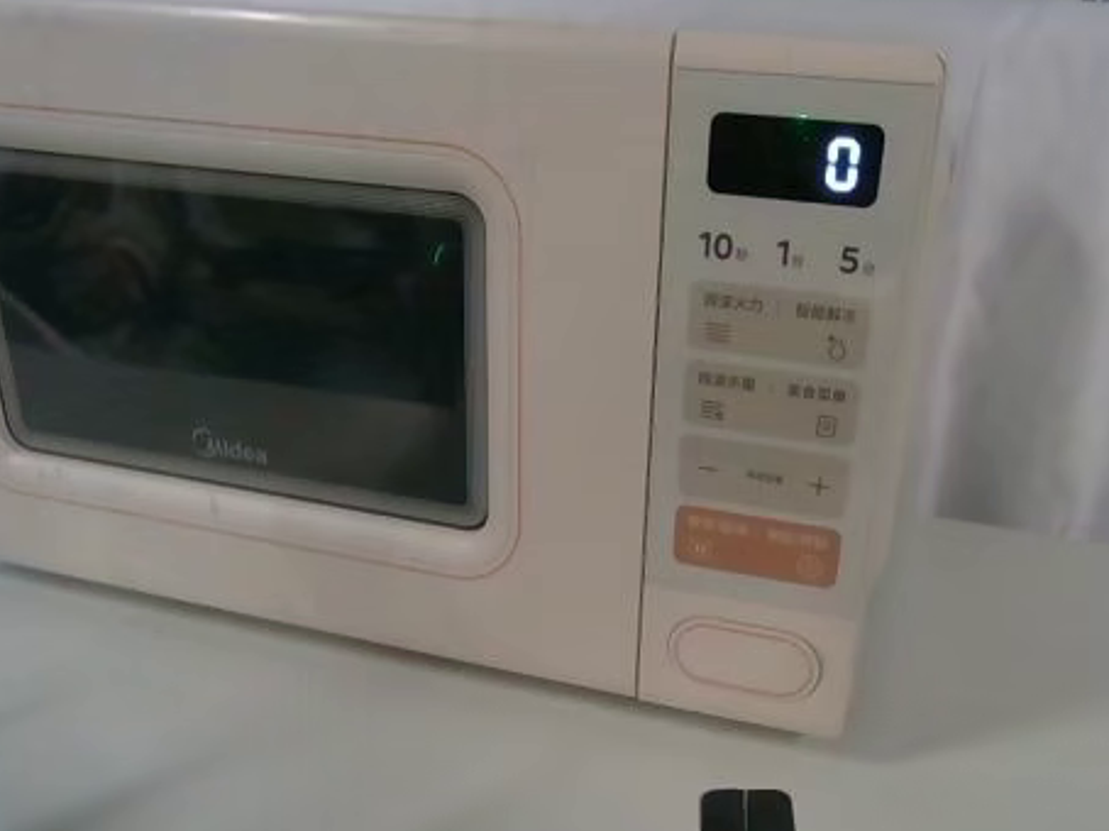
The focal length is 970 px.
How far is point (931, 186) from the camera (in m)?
0.285
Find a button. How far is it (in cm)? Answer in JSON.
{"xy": [748, 653], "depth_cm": 35.6}
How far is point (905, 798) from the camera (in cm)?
35.7
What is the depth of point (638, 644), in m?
0.367
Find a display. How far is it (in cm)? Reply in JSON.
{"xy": [792, 160], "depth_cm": 29.0}
